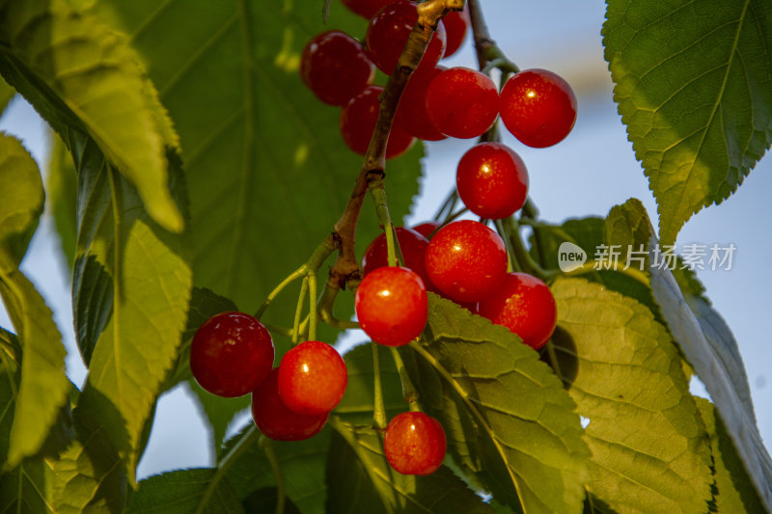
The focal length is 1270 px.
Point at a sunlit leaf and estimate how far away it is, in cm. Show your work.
Location: (630, 402)
Edge pixels: (580, 279), (675, 510)
Size in the image = √((675 − 580)² + (510 − 279)²) = 250 px
Real size ≈ 5.8 cm
Depth = focal length × real size ÷ size in the image = 1270 × 5.8 ÷ 250 = 29.5 cm
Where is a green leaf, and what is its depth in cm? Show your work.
Location: (124, 299)
Edge pixels: (90, 140), (130, 478)
Size in the image = √((130 − 90)² + (478 − 140)²) = 340 px
Real size ≈ 6.8 cm
Depth = focal length × real size ÷ size in the image = 1270 × 6.8 ÷ 340 = 25.4 cm
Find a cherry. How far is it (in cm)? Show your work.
Location: (231, 354)
Edge pixels: (206, 389), (256, 319)
Size in the image = √((256 − 206)² + (389 − 319)²) = 86 px
Real size ≈ 1.9 cm
Depth = focal length × real size ÷ size in the image = 1270 × 1.9 ÷ 86 = 28.1 cm
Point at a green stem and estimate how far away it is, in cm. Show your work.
Location: (227, 465)
Edge pixels: (194, 513), (254, 425)
Size in the image = √((254 − 194)² + (513 − 425)²) = 107 px
Real size ≈ 2.7 cm
Depth = focal length × real size ÷ size in the image = 1270 × 2.7 ÷ 107 = 32.0 cm
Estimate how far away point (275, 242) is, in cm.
40.3
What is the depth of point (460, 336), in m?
0.277
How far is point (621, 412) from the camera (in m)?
0.296
